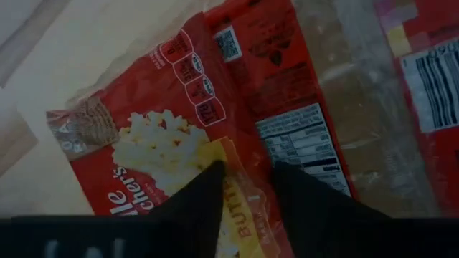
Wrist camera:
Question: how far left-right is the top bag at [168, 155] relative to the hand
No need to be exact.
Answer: 4 cm to the left

